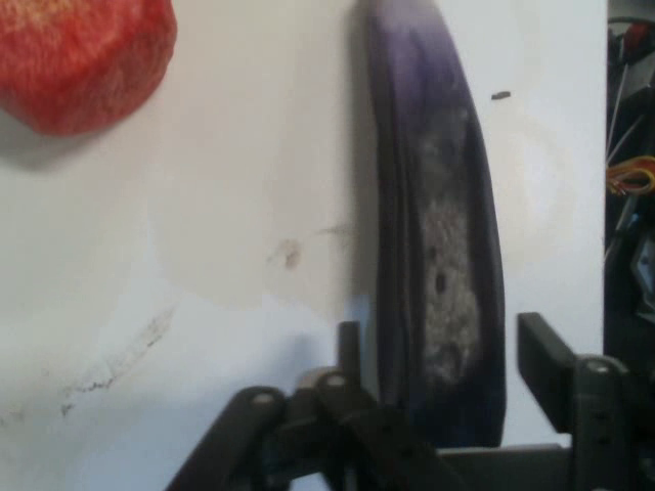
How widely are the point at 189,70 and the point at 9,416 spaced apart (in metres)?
0.140

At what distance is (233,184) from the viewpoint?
23.3 centimetres

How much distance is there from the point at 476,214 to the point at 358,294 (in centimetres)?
5.4

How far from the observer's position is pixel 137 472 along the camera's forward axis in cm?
22.1

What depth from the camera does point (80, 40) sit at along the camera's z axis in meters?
0.172

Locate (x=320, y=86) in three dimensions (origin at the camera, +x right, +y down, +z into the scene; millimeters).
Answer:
(-3, -62, 241)

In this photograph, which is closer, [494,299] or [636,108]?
[494,299]

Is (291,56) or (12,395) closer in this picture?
(12,395)

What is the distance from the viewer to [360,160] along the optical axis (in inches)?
9.47

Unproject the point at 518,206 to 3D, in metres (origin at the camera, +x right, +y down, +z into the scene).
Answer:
(0.076, -0.016, 0.249)

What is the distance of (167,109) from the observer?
9.13 inches

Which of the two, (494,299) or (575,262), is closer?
(494,299)

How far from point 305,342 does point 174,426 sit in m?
0.055

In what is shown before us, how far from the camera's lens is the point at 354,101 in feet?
0.794

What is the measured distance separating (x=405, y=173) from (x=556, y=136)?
0.081 meters

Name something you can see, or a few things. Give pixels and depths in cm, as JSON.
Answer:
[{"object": "apple", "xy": [77, 55], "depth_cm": 17.2}, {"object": "eggplant", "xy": [439, 225], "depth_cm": 21.1}]

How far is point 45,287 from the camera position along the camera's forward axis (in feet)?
0.726

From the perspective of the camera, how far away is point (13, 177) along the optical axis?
0.730 feet
